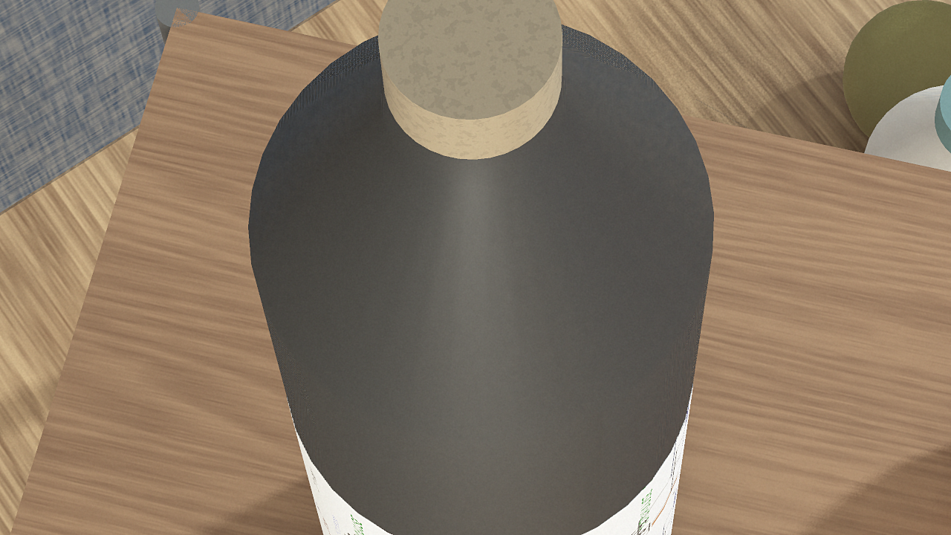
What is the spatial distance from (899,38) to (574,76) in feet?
1.78

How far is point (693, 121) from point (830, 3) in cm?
30.4

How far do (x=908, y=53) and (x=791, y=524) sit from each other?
0.31 m

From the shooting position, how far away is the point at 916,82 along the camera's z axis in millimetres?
1003

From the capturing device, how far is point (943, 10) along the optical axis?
1015 millimetres

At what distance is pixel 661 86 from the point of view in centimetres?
106.4

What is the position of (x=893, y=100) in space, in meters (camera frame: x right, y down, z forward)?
(0.151, -0.060, 1.007)

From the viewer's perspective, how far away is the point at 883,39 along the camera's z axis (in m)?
1.01

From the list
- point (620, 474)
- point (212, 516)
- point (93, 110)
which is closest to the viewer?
point (620, 474)

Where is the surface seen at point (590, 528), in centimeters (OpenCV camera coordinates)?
(2.4, 5.5, 58.3)

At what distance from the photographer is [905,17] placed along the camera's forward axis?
1013 millimetres

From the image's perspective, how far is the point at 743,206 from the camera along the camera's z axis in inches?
30.62

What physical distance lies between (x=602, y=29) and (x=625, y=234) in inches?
23.02

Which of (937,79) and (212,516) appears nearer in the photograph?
(212,516)

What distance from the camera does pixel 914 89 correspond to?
39.50 inches

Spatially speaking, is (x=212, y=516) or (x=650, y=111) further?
(x=212, y=516)

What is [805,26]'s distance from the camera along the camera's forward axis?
107.2cm
